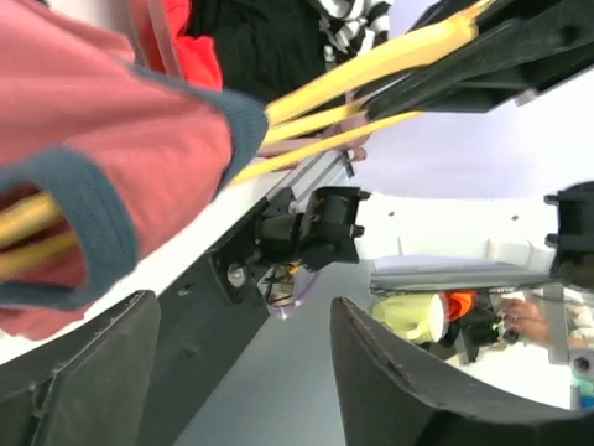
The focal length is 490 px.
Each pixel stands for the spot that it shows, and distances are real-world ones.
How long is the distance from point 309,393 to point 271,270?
20.3cm

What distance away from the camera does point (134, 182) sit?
137 millimetres

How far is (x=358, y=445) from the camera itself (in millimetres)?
102

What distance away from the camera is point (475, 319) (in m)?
1.469

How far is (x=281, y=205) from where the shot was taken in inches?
26.78

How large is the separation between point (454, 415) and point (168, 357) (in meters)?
0.464

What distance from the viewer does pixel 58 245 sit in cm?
13.3

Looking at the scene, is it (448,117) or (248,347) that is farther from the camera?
(448,117)

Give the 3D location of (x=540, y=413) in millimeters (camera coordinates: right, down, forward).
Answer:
(31, 24, 63)

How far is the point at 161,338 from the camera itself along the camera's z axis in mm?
478

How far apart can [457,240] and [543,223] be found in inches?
3.20

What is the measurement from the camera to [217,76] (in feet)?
1.378

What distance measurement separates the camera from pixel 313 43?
60.4cm

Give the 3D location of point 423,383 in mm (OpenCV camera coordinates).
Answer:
(21, 27, 81)

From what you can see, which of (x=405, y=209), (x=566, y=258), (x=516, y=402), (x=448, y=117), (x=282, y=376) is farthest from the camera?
(x=448, y=117)

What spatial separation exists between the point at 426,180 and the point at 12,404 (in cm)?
80.4

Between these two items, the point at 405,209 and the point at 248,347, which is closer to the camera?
the point at 405,209

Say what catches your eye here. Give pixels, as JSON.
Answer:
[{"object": "hanger", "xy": [391, 61]}]
